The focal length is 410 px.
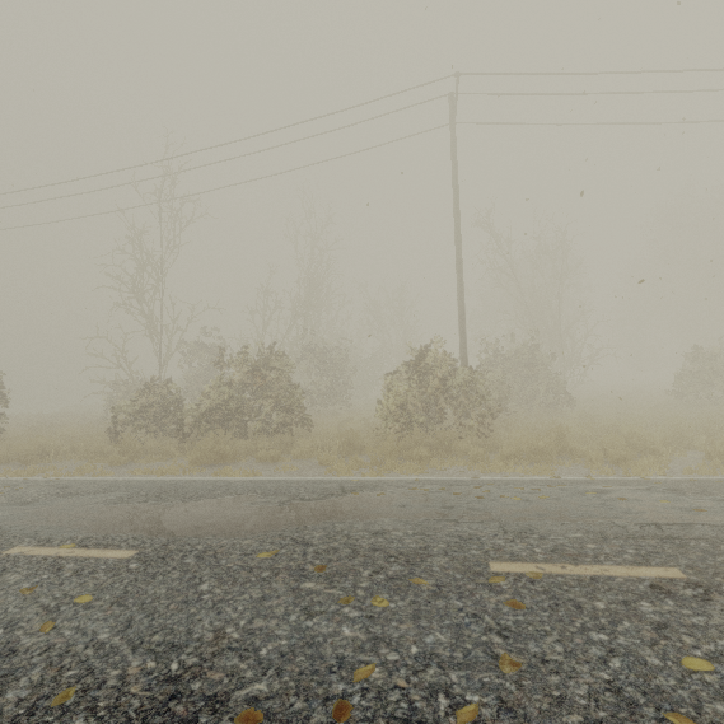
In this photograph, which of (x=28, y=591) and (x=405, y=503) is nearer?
(x=28, y=591)

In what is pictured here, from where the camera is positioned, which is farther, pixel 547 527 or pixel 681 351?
pixel 681 351

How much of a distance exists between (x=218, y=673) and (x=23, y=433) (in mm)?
19575

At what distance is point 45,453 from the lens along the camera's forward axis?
12.1 meters

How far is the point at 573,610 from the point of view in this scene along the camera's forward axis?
109 inches

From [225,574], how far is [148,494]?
384 cm

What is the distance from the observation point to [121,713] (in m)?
2.14

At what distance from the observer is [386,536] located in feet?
14.0

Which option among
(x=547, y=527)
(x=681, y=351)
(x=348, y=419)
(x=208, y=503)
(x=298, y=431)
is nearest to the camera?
(x=547, y=527)

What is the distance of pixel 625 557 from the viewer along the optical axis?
3490mm

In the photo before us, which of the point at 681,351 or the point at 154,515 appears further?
the point at 681,351

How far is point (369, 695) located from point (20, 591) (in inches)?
125

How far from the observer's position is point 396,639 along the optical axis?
2.58m

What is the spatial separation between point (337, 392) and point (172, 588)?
16.7 meters

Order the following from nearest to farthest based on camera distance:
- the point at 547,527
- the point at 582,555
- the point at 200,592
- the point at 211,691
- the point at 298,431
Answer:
the point at 211,691, the point at 200,592, the point at 582,555, the point at 547,527, the point at 298,431

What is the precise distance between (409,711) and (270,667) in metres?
0.87

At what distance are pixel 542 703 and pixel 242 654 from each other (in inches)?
68.8

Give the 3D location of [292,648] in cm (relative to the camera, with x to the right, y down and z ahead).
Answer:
(-44, 182, 256)

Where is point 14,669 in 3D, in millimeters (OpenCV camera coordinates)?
(-2135, 1902, 2522)

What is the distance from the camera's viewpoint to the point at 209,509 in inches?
219

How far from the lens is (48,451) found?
39.9 ft

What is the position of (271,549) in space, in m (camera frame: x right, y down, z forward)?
(-0.91, 1.90, 4.09)

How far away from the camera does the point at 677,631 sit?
8.15 ft
